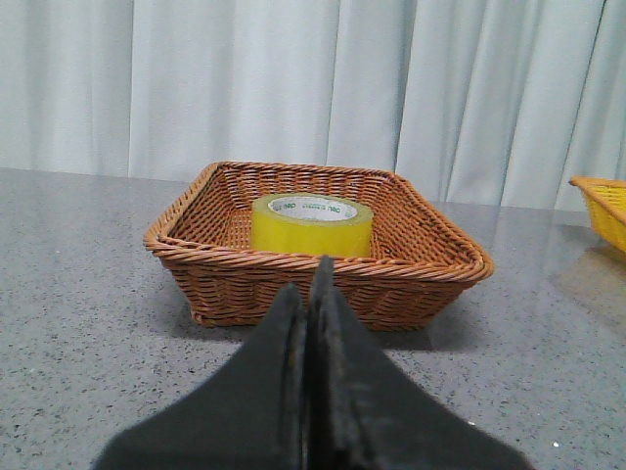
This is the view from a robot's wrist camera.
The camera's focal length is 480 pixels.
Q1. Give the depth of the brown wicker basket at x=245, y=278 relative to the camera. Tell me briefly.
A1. I'd say 313 mm.

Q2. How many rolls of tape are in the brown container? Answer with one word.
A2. One

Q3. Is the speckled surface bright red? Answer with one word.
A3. No

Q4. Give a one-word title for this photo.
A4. Basket

